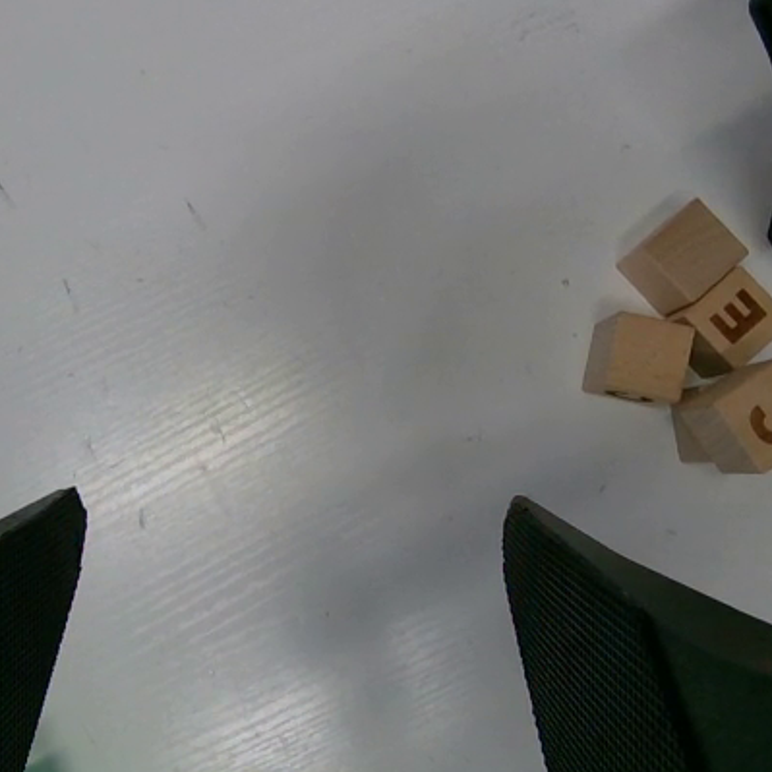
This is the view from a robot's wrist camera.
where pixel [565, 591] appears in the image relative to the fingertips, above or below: below
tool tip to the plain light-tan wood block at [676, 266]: 213 mm
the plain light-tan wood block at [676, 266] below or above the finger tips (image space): above
